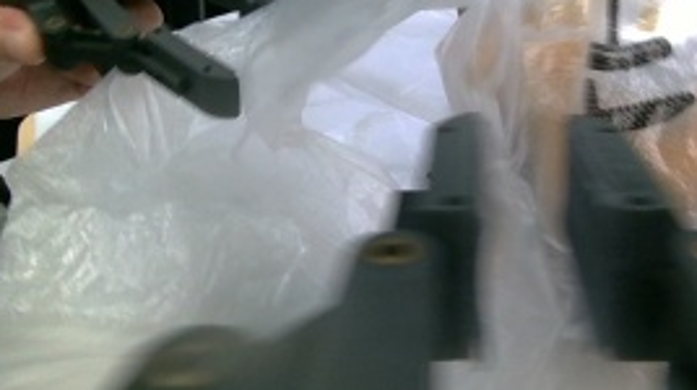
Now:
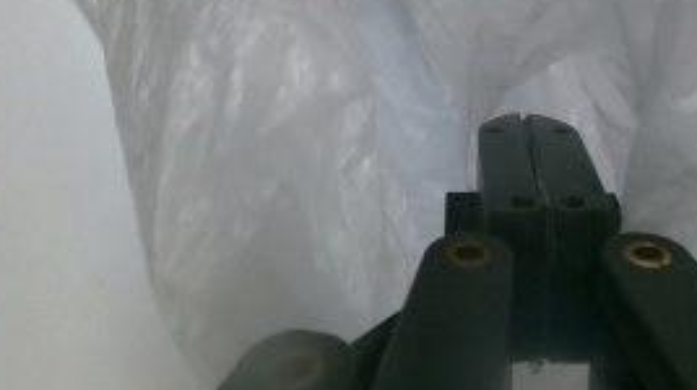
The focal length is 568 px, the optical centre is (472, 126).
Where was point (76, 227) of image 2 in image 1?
out of view
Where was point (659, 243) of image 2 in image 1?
on the gripper
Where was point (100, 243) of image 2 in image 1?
out of view
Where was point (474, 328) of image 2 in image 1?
on the gripper
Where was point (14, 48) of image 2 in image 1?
out of view
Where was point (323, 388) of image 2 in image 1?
on the gripper
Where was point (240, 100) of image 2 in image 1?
out of view
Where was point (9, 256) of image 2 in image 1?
out of view
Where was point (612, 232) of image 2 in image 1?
on the gripper
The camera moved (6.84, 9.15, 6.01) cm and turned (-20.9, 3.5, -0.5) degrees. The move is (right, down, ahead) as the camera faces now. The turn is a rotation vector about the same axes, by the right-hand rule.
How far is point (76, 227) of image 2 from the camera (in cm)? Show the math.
Match in image 1: out of view, so can't triangulate
Depth ~ 15.0 cm
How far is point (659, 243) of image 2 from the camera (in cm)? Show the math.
Match in image 1: it moves with the camera, so can't triangulate
Depth ~ 7.3 cm
